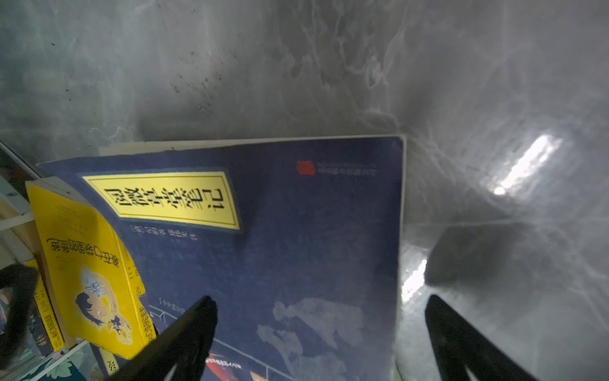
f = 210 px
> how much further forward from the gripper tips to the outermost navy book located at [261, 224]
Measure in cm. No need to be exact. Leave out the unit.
2
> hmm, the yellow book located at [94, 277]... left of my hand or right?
left
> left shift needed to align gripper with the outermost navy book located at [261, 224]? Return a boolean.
true
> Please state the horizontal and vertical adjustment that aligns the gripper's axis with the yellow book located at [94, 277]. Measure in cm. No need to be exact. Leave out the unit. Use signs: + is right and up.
(-27, -12)
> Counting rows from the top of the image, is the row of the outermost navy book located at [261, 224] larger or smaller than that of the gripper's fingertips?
smaller
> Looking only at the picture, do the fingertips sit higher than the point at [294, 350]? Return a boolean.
true
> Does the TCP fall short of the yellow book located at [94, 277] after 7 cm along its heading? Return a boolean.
true
